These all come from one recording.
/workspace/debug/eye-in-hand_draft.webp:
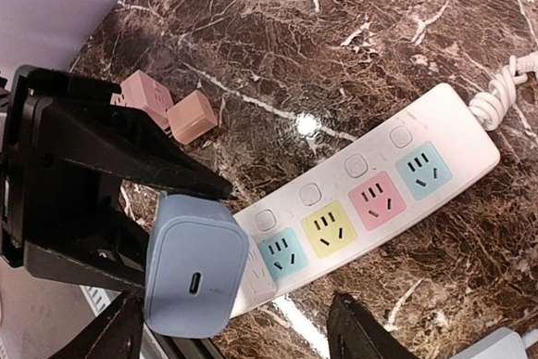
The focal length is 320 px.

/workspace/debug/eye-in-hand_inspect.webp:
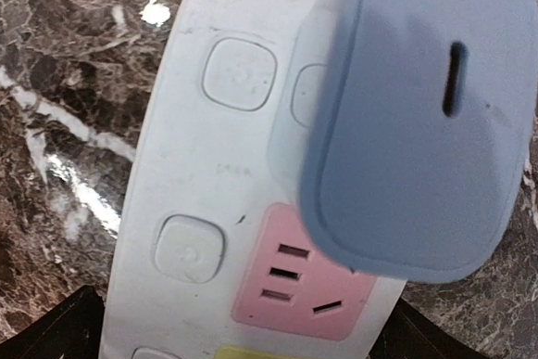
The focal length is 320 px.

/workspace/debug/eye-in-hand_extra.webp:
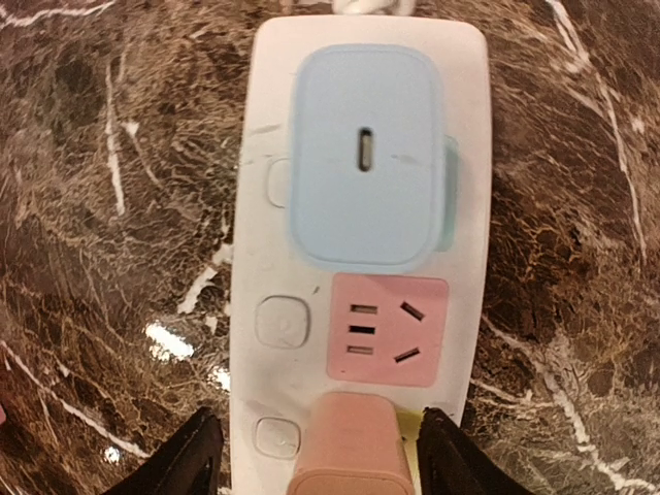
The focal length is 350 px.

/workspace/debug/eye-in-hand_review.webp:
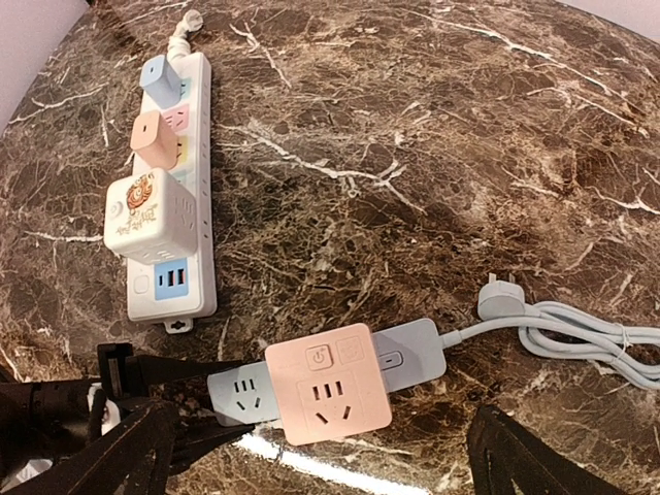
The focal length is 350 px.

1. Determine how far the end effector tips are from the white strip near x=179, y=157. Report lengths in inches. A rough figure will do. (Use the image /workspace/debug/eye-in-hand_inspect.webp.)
2
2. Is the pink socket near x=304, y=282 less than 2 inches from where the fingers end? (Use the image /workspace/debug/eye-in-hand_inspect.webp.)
yes
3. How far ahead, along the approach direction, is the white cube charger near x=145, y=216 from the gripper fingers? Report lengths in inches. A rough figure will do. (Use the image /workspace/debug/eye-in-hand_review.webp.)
6
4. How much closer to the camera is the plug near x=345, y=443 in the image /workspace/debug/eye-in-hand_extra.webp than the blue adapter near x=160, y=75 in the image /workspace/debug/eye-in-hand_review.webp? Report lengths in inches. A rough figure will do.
9
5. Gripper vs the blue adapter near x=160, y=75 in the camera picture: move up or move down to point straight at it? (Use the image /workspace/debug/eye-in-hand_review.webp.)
up
